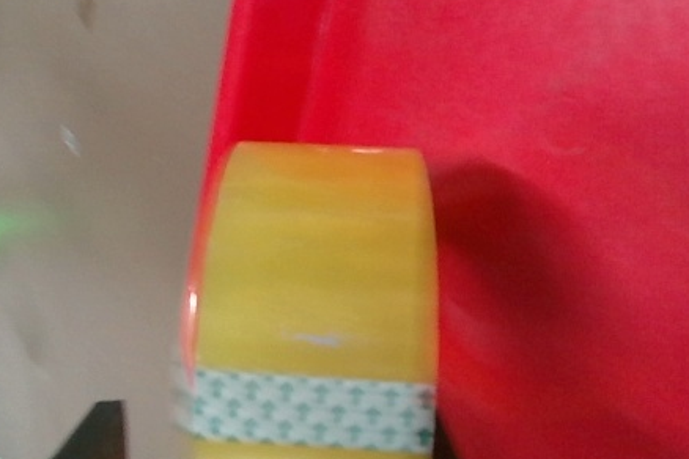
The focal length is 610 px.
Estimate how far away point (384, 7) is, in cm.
21.5
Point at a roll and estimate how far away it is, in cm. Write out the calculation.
Location: (312, 346)
Opposite edges: (188, 342), (436, 353)
Apparent span = √((436 - 188)² + (353 - 342)²) = 248 px
Actual span ≈ 5.2 cm
Distance from the camera = focal length × actual span / apparent span = 610 × 5.2 / 248 = 12.8 cm
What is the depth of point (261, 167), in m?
0.15
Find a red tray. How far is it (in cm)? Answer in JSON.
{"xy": [560, 10], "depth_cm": 16.6}
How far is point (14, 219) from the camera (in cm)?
65.7
